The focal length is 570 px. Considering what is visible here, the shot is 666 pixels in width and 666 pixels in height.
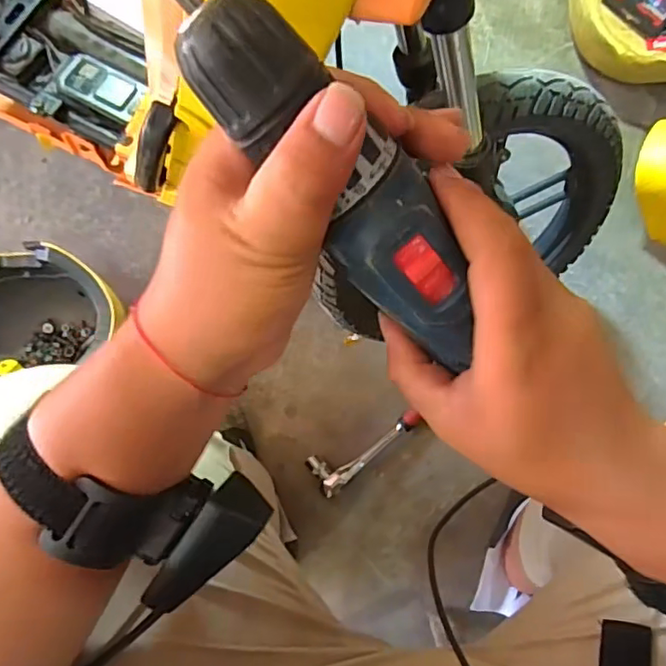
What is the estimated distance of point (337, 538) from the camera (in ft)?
2.613

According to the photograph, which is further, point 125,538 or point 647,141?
point 647,141

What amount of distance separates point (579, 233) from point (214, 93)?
25.17 inches

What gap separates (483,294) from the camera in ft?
0.677

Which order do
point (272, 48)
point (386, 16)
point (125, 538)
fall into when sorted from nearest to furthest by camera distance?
point (272, 48) < point (125, 538) < point (386, 16)

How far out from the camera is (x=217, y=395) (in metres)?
0.251

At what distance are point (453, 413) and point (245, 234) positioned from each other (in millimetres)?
112

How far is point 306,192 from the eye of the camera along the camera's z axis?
0.606 feet

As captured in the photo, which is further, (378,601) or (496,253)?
(378,601)

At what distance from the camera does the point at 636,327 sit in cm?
84.6

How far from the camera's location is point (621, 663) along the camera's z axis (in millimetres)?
346

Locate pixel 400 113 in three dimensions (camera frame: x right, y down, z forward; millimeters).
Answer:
(26, -81, 213)

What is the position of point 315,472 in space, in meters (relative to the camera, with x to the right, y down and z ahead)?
(-0.021, 0.197, 0.790)

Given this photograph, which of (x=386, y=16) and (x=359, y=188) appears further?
(x=386, y=16)

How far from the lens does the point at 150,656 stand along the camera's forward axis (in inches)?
12.54

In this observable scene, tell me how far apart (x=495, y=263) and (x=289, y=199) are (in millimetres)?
75

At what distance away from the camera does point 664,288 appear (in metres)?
0.852

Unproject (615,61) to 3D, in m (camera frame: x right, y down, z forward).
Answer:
(0.434, -0.414, 0.841)

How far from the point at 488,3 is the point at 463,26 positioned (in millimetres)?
691

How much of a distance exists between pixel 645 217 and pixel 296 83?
0.811 metres

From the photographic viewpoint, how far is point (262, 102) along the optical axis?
0.188 meters

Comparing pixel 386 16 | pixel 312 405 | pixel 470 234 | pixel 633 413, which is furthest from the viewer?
pixel 312 405

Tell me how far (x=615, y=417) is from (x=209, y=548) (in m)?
0.195
